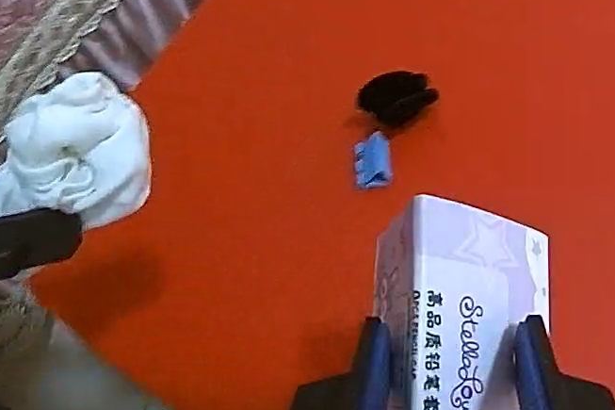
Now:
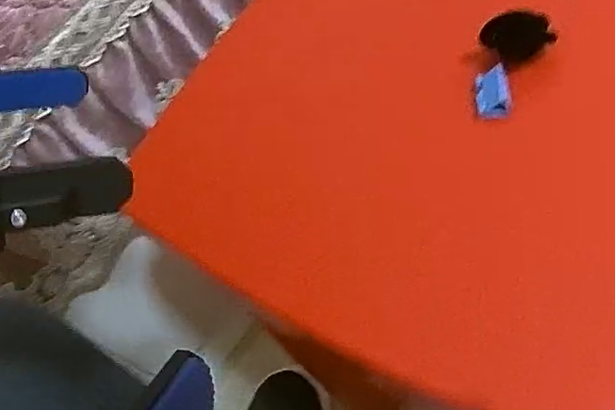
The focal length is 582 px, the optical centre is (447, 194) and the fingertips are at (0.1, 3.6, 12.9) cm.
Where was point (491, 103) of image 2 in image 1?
[370, 172]
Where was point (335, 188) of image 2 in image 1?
[223, 271]
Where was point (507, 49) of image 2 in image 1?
[384, 114]
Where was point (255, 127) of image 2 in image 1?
[151, 207]
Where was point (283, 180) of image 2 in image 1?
[176, 264]
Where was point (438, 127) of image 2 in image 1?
[318, 199]
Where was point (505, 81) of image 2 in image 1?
[385, 147]
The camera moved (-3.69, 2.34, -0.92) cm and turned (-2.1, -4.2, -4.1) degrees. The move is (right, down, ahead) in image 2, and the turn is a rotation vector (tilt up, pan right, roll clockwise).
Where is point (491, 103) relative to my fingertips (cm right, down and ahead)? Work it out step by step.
In image 1: (370, 172)
Lens distortion: small
Without the rotation = (370, 172) rotated by (2.1, 4.2, 4.1) degrees = (415, 147)
Disparity in x = 415 - 491 = -76 px
Pixels from centre = 415 - 447 = -32 px
Depth = (focal length * move right - pixels from centre * move ahead) / disparity = (582 * (-3.69) - (-32) * (-0.92)) / (-76) = (-2147.58 - 29.44) / (-76) = -2177.02 / (-76) = 28.6 cm
Right of the camera = (x - centre x) * depth / focal length = (491 - 447) * 28.6 / 582 = 2.2 cm
Down from the camera = (y - centre y) * depth / focal length = (103 - 194) * 28.6 / 582 = -4.5 cm
From the fingertips = (right, down, depth) - fingertips = (2.2, -4.5, 28.6) - (0.1, 3.6, 12.9) = (2.1, -8.1, 15.7) cm
Is that point where the fingertips would close? no
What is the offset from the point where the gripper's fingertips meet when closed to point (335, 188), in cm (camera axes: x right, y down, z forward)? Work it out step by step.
In image 1: (223, 271)
Lens distortion: too large to triangulate
Estimated depth ≈ 28.5 cm
Right of the camera = (x - centre x) * depth / focal length = (335 - 447) * 28.5 / 582 = -5.5 cm
Down from the camera = (y - centre y) * depth / focal length = (188 - 194) * 28.5 / 582 = -0.3 cm
From the fingertips = (right, down, depth) - fingertips = (-5.5, -0.3, 28.5) - (0.1, 3.6, 12.9) = (-5.6, -3.9, 15.6) cm
Is that point where the fingertips would close? no
